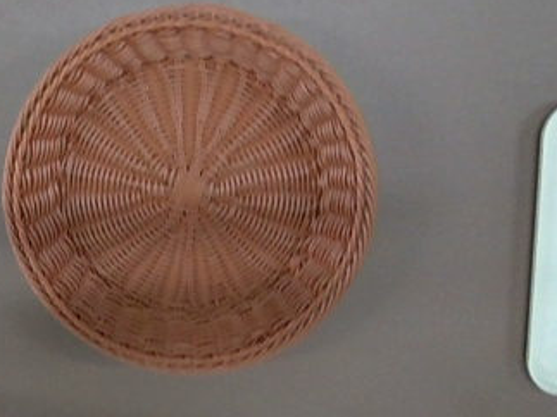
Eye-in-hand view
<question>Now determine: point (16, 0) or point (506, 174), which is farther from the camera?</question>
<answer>point (506, 174)</answer>
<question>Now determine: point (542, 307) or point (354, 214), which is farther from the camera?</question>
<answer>point (542, 307)</answer>
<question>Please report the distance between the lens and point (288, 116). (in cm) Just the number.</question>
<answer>56.1</answer>
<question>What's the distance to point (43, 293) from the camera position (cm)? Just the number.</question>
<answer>52.2</answer>
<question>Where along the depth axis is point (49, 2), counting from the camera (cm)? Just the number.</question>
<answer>53.1</answer>
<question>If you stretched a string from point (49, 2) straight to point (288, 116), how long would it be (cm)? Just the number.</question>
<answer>21.9</answer>
